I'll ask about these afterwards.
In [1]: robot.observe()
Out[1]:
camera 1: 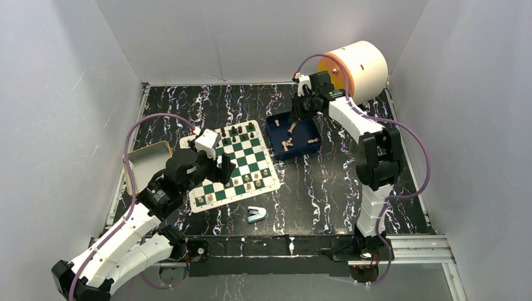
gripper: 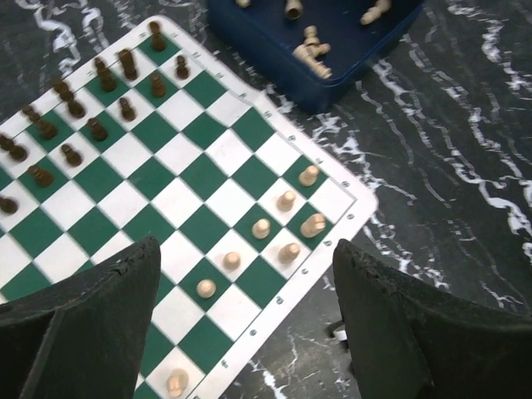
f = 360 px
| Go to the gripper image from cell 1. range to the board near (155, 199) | 34.6 cm. |
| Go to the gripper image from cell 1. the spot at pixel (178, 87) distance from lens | 38.8 cm. |
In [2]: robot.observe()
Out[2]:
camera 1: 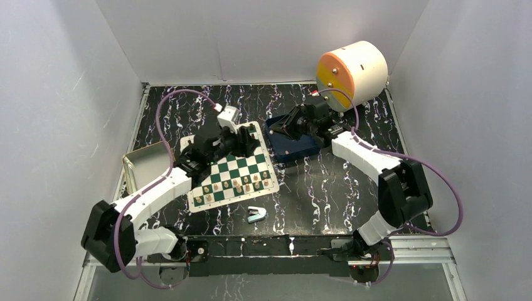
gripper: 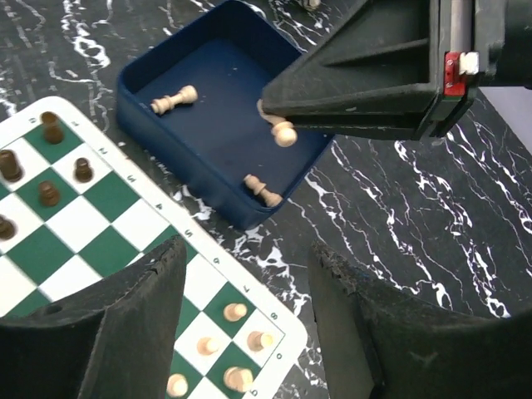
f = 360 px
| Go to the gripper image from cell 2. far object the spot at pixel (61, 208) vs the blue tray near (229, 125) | The blue tray near (229, 125). |
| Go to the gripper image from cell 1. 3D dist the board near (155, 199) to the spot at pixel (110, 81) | 13.6 cm. |
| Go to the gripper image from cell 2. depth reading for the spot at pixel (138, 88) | 35.9 cm. |
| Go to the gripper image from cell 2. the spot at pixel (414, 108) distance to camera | 17.1 cm. |
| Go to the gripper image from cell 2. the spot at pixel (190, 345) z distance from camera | 29.8 cm. |
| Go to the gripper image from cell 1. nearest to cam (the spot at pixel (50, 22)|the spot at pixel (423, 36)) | The spot at pixel (50, 22). |
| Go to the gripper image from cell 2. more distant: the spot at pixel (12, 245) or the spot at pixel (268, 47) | The spot at pixel (268, 47). |
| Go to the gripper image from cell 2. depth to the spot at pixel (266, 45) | 41.3 cm. |
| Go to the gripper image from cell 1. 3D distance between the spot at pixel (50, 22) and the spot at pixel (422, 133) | 43.9 cm. |
